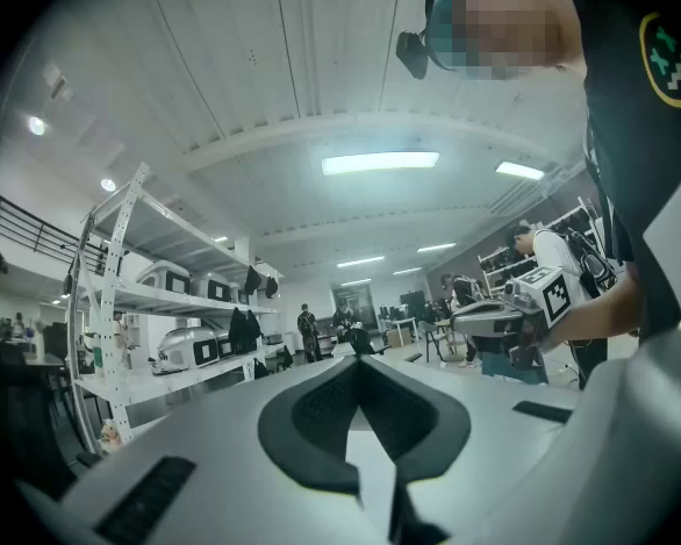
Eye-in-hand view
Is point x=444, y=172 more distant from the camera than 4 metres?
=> No
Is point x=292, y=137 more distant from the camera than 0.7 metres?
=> Yes
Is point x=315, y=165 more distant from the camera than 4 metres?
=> No
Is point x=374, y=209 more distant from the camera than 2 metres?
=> Yes
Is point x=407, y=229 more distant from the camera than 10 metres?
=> No
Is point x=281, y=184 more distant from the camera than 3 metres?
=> No
